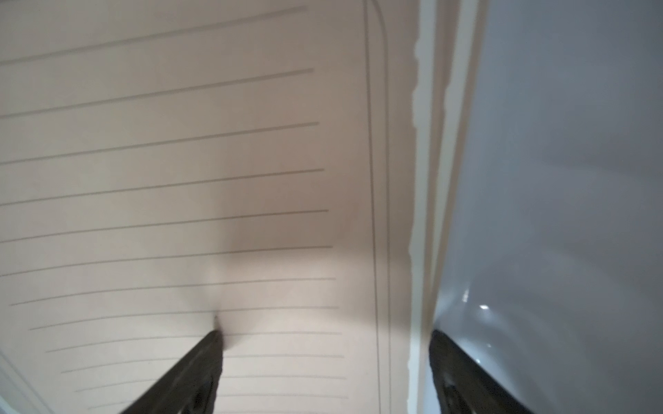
[INFO] the paper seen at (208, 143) left or right of hand: Left
[INFO] EE-frame vertical error the paper: Up by 0.07 m
